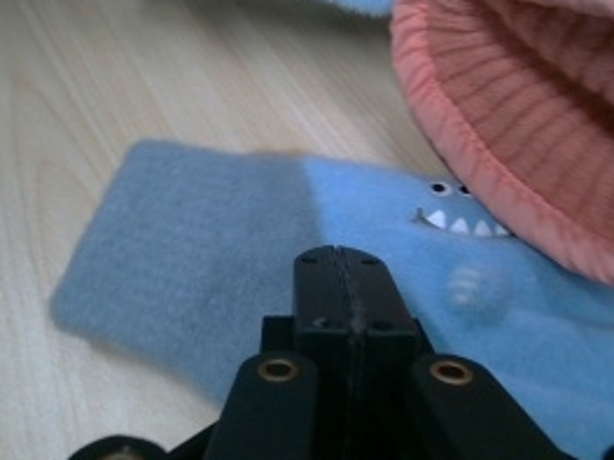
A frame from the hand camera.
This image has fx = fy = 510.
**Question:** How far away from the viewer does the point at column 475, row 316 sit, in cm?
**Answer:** about 9.4 centimetres

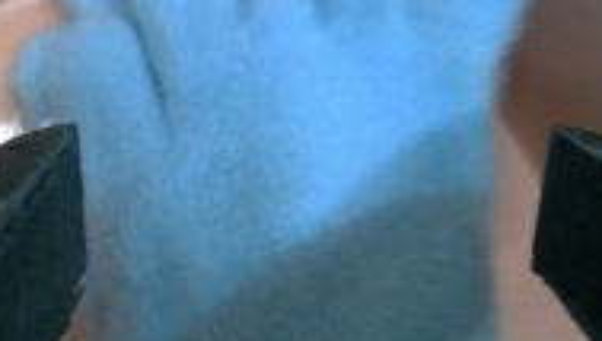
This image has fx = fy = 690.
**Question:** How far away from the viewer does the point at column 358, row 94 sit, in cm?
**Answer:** about 10.4 centimetres

